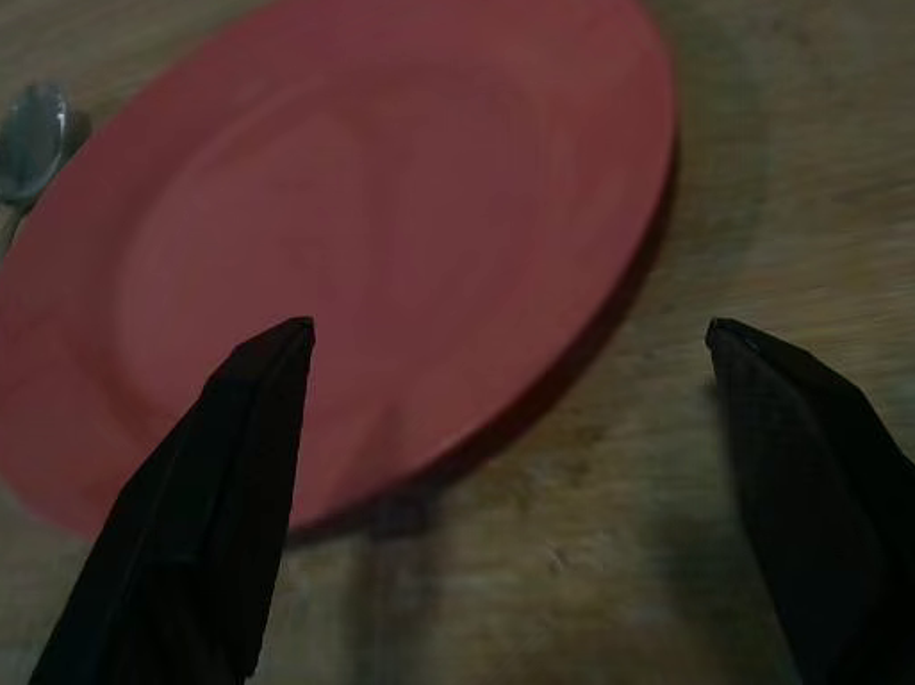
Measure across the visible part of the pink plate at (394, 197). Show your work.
Physical size ≈ 18.5 cm
Endpoints: (8, 484), (644, 12)
Apparent size = sqrt((644 - 8)^2 + (484 - 12)^2) = 792 px
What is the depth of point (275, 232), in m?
0.20
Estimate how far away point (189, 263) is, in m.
0.21
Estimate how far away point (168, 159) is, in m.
0.24
